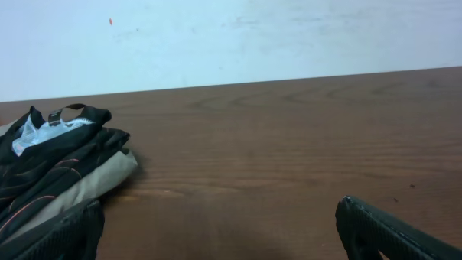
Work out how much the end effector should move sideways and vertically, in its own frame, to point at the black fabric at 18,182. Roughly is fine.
19 cm to the left, 8 cm down

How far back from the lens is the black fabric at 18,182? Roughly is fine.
23 cm

